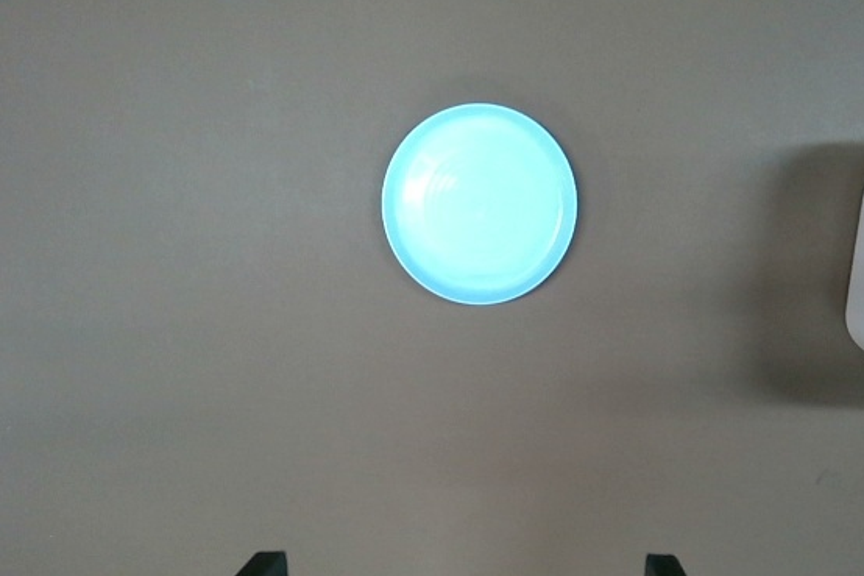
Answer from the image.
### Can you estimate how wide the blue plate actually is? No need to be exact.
around 185 millimeters

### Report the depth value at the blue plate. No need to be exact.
around 583 millimeters

